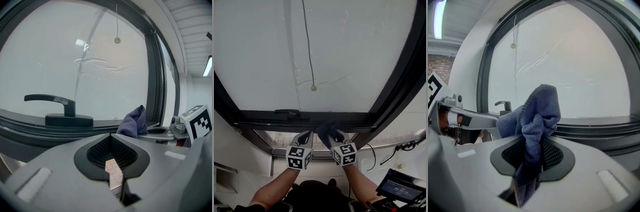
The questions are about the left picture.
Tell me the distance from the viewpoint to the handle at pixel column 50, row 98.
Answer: Estimated at 10.6 centimetres.
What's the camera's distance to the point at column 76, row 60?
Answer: The camera is 15.6 centimetres from the point at column 76, row 60.
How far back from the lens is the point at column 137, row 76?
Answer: It's 28.5 centimetres away.
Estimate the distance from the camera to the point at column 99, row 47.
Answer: Somewhere near 18.0 centimetres.
